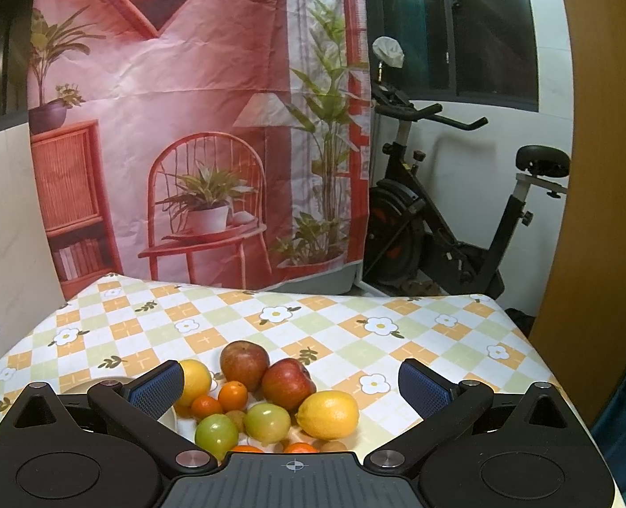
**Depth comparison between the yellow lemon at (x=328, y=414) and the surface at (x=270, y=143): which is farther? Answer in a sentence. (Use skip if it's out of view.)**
The surface at (x=270, y=143), it's more distant.

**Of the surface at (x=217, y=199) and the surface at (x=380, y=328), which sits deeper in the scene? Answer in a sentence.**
The surface at (x=217, y=199) is deeper.

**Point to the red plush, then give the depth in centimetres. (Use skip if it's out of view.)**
skip

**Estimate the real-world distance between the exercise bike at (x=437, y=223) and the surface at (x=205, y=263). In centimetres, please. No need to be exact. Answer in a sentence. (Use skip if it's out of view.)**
That's roughly 91 centimeters.

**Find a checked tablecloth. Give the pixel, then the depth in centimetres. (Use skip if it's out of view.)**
(x=351, y=321), 55 centimeters

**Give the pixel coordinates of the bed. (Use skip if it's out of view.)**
skip

